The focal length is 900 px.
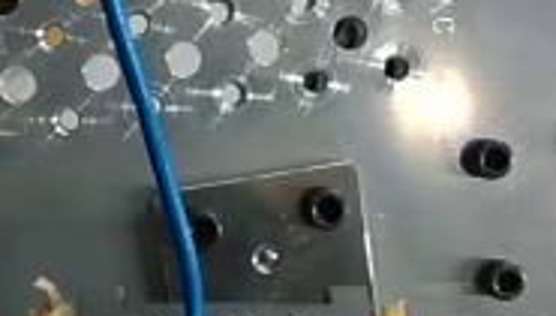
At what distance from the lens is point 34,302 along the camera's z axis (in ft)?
0.704

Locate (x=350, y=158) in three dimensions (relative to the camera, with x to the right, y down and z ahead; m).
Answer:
(0.017, 0.000, 0.223)

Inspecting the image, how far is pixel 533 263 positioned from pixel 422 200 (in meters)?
0.033

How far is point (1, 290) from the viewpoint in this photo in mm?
213

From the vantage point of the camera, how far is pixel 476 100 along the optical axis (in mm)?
226

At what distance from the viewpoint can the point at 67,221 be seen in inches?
8.43

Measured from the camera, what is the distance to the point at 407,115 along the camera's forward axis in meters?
0.224

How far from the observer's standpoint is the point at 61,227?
0.702 ft

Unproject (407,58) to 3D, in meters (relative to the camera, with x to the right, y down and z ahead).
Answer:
(0.031, -0.024, 0.223)

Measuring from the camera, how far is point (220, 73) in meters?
0.216

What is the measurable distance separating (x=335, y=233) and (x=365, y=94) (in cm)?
3.4

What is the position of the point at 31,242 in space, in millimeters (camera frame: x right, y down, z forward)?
(-59, 20, 213)

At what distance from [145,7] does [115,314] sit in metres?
0.101

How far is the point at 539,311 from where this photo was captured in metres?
0.232

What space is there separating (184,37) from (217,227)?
0.045 meters

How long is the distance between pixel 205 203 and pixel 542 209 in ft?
0.276

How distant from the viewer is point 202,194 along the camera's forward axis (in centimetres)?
21.3
